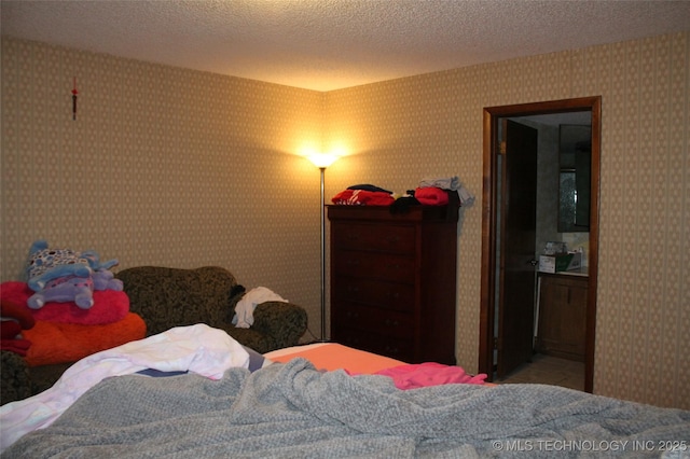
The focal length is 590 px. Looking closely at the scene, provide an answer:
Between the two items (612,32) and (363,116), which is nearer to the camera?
(612,32)

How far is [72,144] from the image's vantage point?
402 centimetres

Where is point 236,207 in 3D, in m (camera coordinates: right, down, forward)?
(-0.91, -0.19, 4.93)

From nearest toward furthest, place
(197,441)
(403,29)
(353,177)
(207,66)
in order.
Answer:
(197,441) → (403,29) → (207,66) → (353,177)

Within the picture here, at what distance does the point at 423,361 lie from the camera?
4387 mm

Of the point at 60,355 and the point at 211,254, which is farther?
the point at 211,254

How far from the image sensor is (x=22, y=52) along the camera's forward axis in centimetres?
377

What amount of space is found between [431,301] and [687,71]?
7.38 ft

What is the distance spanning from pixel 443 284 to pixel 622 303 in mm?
1272

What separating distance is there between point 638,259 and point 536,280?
1.69 m

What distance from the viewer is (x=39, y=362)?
3271 mm

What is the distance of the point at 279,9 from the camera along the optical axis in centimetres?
313

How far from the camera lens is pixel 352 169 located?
540cm

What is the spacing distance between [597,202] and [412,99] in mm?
1739

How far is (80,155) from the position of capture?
405cm

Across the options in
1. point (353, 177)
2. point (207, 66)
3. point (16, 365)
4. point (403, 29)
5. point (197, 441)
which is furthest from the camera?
point (353, 177)

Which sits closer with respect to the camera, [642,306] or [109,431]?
[109,431]

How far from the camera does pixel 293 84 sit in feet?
17.1

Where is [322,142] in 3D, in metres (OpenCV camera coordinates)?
(-0.21, -0.84, 5.64)

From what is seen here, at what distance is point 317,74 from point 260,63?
571 mm

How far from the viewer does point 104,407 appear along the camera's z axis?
1.96 metres

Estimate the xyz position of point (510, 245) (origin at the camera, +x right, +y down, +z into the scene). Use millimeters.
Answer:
(1318, 125, 4664)

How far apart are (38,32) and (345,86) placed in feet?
8.36
